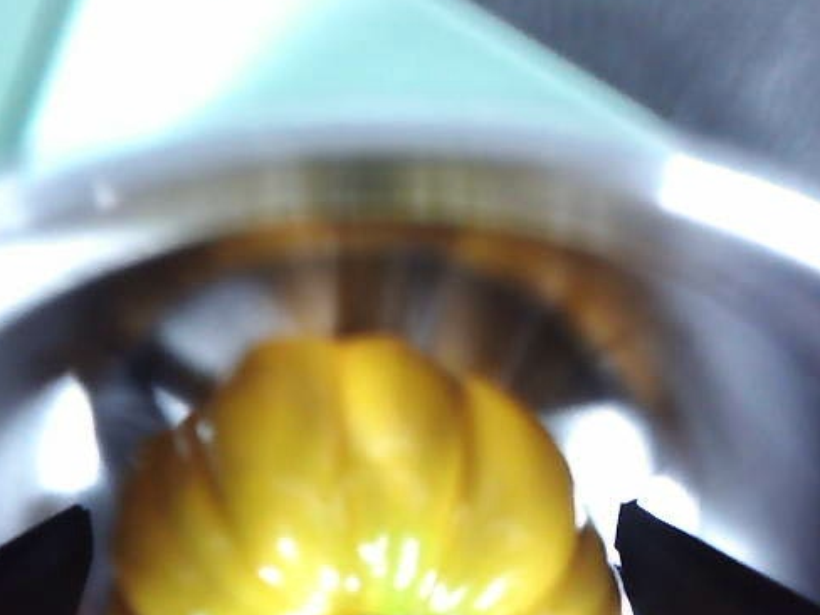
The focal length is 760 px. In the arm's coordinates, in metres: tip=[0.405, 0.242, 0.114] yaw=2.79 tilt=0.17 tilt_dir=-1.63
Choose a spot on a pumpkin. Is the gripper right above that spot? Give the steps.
Pumpkin: pixel (365, 535)
Going straight down, the gripper lands at: (358, 529)
Error right in the picture ≈ 0.001 m
Error up in the picture ≈ 0.011 m
Picture right, in the arm's axes = (cos(yaw), sin(yaw)) = (cos(2.79), sin(2.79)) = (-0.939, 0.344)
Picture up, in the arm's axes = (-sin(yaw), cos(yaw)) = (-0.344, -0.939)
Move = error right × picture right + error up × picture up = 0.001 × (-0.939, 0.344) + 0.011 × (-0.344, -0.939) = (-0.005, -0.010) m
New position = tip + move = (0.405, 0.242) + (-0.005, -0.010) = (0.400, 0.232) m
Distance to move = √((-0.005)² + (-0.010)²) = 0.011 m
Lined up (within 0.02 m)? 0.011 < 0.02, so yes
